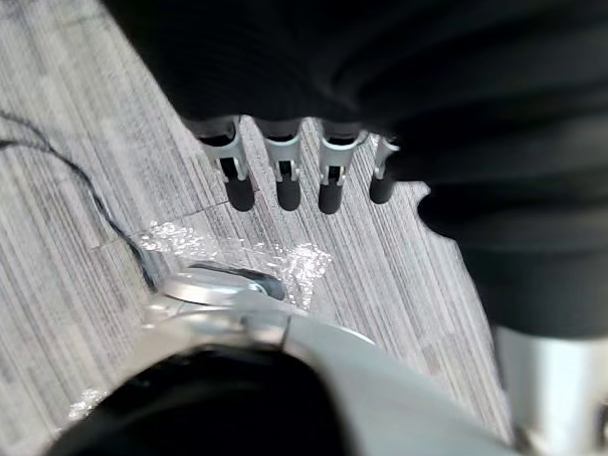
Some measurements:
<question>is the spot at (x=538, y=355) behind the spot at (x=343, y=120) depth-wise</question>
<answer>No</answer>
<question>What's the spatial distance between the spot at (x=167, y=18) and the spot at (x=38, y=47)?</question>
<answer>679 millimetres or so.</answer>
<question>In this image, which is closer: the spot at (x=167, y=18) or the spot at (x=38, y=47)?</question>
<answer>Looks like the spot at (x=167, y=18).</answer>
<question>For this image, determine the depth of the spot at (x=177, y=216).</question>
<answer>Looks like 569 millimetres.</answer>
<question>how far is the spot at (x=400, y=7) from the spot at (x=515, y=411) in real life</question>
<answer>I get 92 millimetres.</answer>
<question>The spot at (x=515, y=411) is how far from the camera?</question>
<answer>74 millimetres or so.</answer>
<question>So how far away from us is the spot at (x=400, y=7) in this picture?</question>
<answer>I'd say 48 millimetres.</answer>
